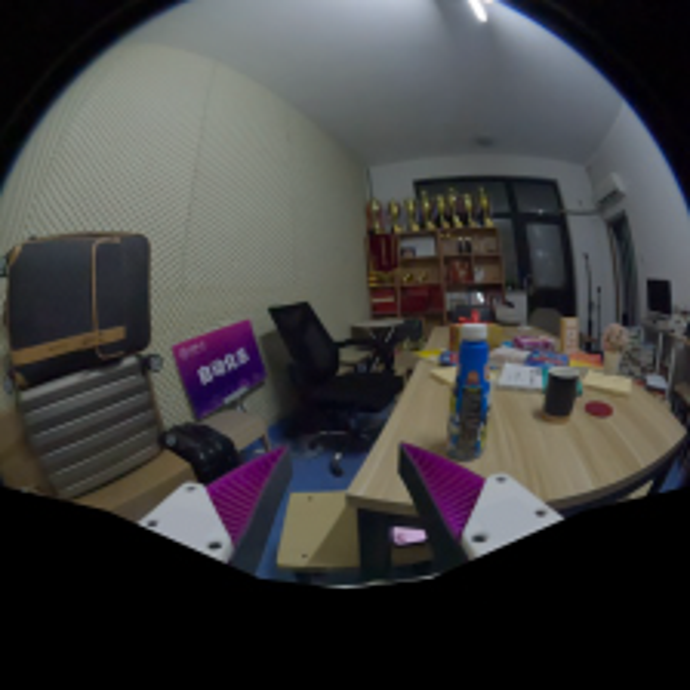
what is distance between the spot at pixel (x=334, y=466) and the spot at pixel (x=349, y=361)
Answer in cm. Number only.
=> 90.2
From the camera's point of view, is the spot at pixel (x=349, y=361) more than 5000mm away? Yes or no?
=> no
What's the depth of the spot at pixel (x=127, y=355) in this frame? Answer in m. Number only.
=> 0.700
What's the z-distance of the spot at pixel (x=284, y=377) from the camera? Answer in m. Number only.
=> 2.050
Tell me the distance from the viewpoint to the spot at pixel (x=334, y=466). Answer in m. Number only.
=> 1.536
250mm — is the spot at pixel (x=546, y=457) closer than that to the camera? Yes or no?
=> no
